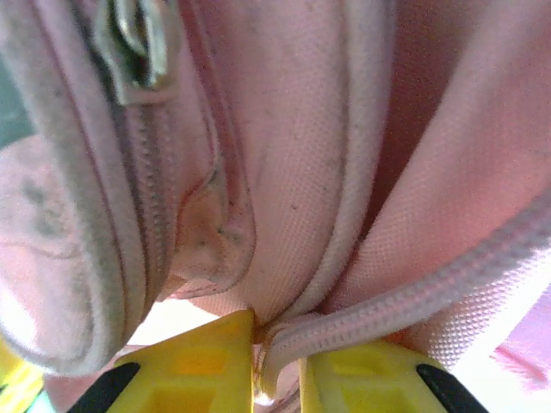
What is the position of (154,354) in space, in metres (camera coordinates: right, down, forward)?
(-0.024, 0.030, 0.067)

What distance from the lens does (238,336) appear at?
0.245 feet

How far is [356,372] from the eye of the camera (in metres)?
0.065

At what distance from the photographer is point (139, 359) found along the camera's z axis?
65mm

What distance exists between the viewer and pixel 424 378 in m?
0.059

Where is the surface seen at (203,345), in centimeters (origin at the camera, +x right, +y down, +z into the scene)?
(-1.5, 3.0, 7.2)

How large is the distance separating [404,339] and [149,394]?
0.051m

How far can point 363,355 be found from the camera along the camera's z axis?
0.228 ft

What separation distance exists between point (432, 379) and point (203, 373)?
0.134 ft

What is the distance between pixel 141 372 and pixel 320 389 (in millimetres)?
32

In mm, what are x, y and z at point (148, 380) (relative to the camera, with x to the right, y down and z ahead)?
(-22, 31, 59)

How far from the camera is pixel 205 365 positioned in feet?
0.219

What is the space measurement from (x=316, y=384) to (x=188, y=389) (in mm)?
22

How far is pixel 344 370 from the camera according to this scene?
65 mm

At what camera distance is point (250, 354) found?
0.070 meters

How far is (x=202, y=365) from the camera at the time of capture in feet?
0.219
